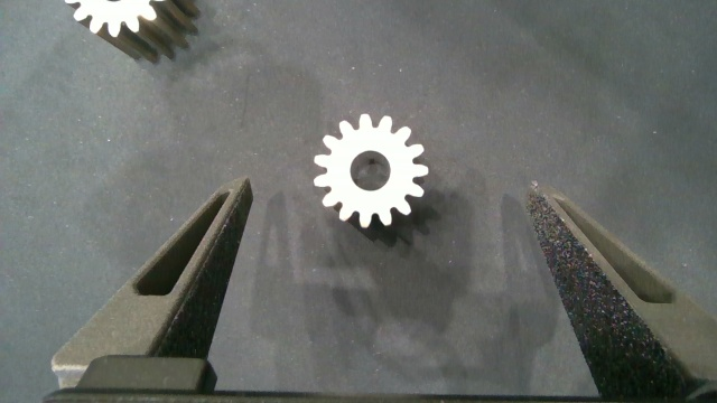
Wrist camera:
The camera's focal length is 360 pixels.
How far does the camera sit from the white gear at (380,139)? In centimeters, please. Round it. 13
